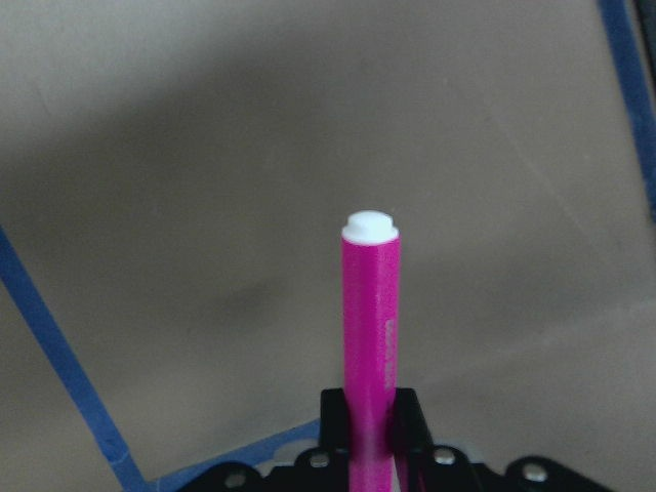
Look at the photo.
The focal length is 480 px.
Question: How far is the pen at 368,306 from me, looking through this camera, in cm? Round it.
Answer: It's roughly 13 cm from the lens.

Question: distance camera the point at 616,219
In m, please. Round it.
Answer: It's roughly 0.18 m from the lens.

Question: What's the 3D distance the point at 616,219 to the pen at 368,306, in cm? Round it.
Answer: I'd say 11 cm.

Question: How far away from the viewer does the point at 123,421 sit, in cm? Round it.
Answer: 19 cm, roughly.

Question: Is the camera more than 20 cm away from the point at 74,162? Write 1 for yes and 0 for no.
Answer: 0

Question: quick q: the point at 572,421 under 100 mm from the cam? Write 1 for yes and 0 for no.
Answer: 0

